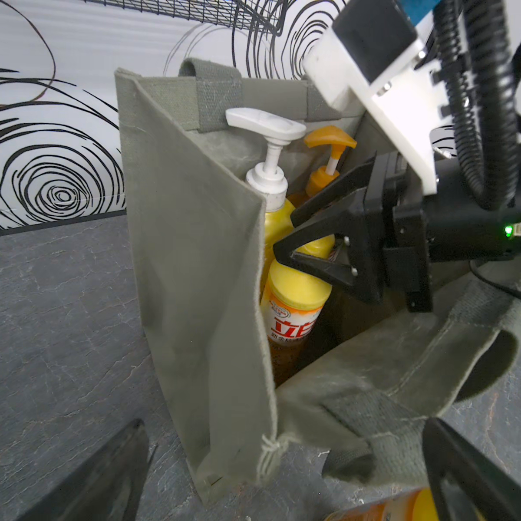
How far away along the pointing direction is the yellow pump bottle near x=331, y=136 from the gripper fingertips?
21.5 centimeters

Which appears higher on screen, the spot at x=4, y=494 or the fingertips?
the fingertips

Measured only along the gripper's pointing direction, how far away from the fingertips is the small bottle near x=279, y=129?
15.6 centimeters

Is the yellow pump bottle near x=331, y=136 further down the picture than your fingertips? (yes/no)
no

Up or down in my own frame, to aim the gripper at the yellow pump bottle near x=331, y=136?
up

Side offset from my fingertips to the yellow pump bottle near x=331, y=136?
4.2 centimeters to the right

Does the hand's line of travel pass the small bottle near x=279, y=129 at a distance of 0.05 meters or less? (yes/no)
no

